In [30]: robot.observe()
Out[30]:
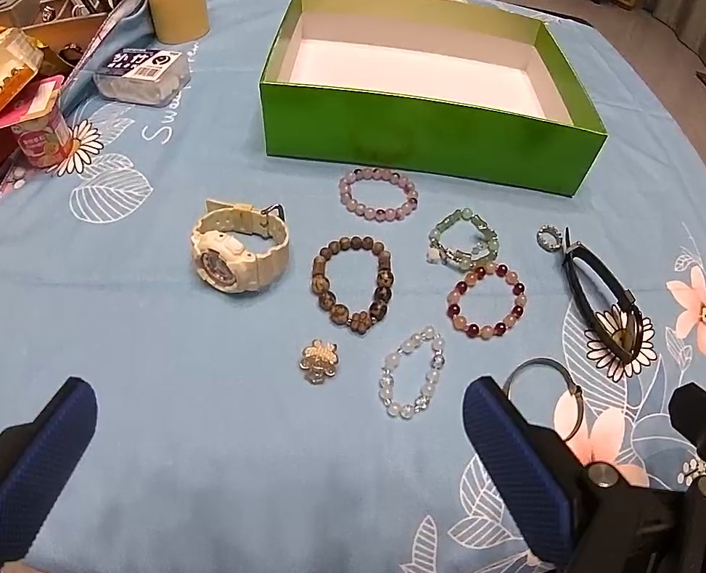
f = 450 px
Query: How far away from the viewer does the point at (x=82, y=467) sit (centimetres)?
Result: 21.3 centimeters
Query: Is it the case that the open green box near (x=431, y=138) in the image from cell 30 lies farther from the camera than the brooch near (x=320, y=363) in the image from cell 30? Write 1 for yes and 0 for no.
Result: 1
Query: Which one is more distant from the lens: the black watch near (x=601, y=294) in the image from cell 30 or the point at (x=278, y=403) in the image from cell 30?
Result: the black watch near (x=601, y=294) in the image from cell 30
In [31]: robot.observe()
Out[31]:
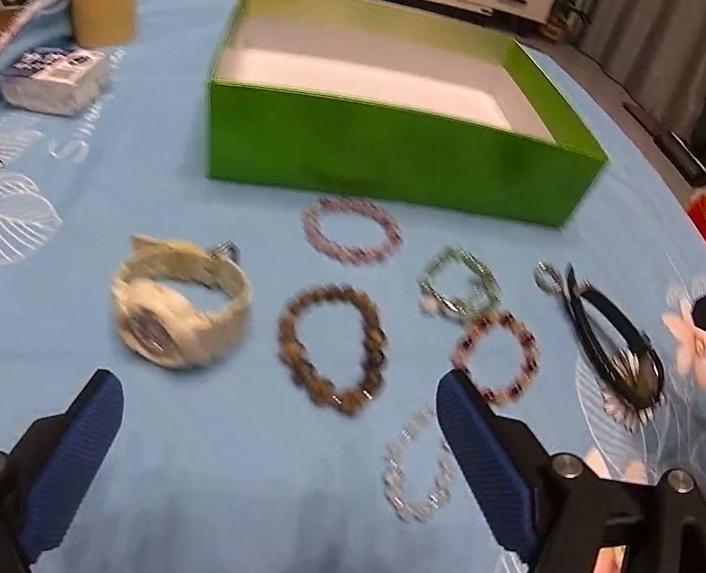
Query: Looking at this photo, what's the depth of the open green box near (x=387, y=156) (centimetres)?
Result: 26.4 centimeters
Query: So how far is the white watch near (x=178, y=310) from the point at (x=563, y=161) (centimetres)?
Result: 25.6 centimeters
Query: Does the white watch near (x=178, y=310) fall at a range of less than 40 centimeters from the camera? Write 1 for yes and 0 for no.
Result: 1
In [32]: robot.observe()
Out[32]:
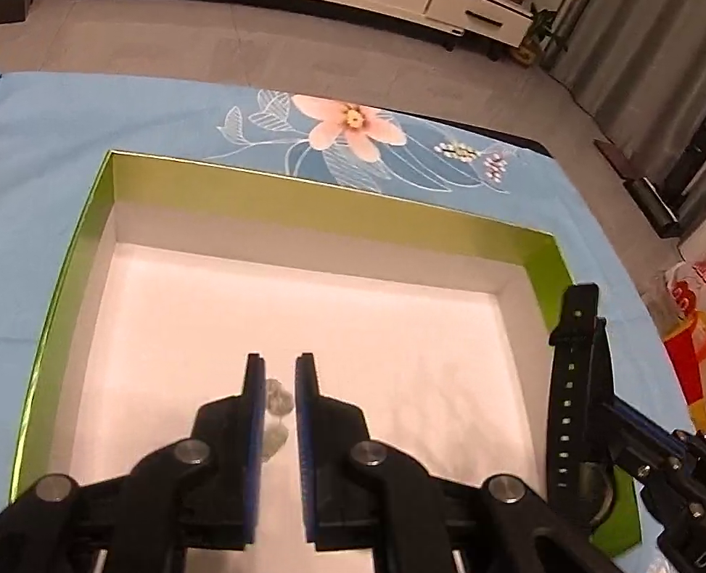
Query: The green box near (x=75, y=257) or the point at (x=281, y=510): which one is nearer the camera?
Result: the green box near (x=75, y=257)
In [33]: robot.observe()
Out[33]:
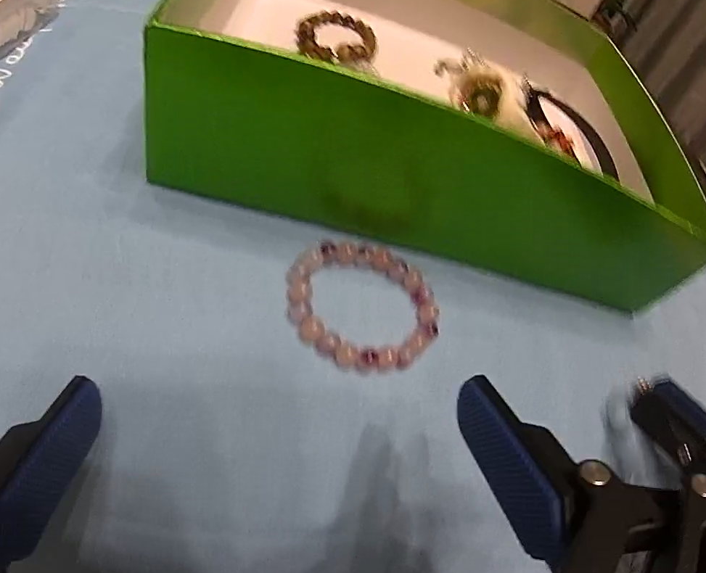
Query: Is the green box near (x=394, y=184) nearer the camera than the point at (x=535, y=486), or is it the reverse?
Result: the point at (x=535, y=486)
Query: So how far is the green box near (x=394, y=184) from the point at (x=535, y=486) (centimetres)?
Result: 10.9 centimeters
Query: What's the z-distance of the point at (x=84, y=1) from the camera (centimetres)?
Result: 19.7 centimeters
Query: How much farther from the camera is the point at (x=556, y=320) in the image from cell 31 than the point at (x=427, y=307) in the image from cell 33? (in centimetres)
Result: 9.7 centimeters
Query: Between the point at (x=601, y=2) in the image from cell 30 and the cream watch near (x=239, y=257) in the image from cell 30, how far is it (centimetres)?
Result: 269.2 centimeters
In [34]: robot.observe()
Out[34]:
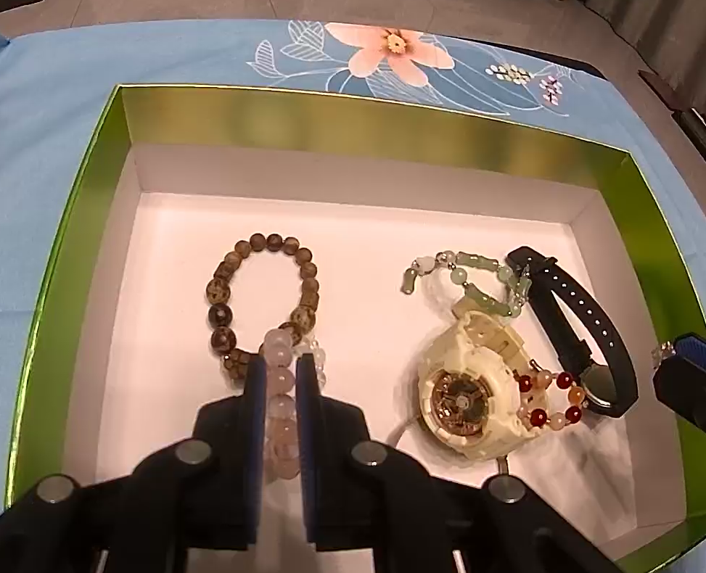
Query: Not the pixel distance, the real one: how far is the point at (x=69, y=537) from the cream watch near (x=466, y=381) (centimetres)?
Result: 14.3 centimeters
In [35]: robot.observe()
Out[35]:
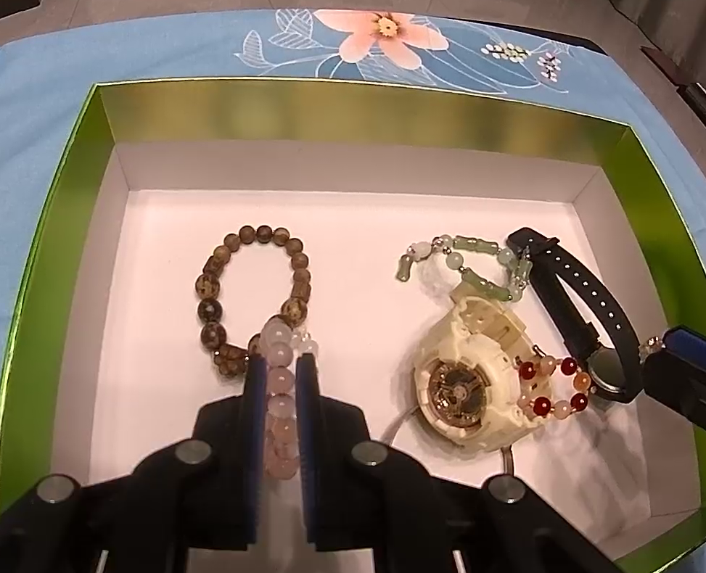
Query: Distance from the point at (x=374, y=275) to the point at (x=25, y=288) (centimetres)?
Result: 15.1 centimeters
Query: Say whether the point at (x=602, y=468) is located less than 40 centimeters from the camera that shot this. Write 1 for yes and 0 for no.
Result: 1
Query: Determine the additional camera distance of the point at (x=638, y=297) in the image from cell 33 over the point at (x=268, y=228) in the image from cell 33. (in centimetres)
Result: 4.4 centimeters
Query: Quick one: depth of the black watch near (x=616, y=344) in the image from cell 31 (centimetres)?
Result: 27.5 centimeters
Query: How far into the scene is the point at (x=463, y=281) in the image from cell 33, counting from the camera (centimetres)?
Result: 19.2 centimeters
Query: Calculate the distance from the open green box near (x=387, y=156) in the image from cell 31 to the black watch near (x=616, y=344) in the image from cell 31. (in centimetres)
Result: 20.6 centimeters
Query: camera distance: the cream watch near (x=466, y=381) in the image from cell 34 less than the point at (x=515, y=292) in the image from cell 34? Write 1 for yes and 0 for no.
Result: 1
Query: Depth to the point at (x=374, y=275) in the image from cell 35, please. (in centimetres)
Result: 21.3 centimeters
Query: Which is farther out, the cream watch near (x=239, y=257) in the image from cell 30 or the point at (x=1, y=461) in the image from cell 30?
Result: the cream watch near (x=239, y=257) in the image from cell 30
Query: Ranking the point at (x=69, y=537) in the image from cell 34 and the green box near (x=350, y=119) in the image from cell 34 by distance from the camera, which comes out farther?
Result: the green box near (x=350, y=119) in the image from cell 34
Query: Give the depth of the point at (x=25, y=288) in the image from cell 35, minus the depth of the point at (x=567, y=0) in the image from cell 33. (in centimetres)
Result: -156.0 centimeters
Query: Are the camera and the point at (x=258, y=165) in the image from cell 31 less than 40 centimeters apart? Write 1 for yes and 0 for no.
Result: 1
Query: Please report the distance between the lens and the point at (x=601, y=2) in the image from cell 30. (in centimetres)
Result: 185.1 centimeters
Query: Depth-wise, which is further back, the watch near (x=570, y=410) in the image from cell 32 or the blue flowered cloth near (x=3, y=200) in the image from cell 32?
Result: the blue flowered cloth
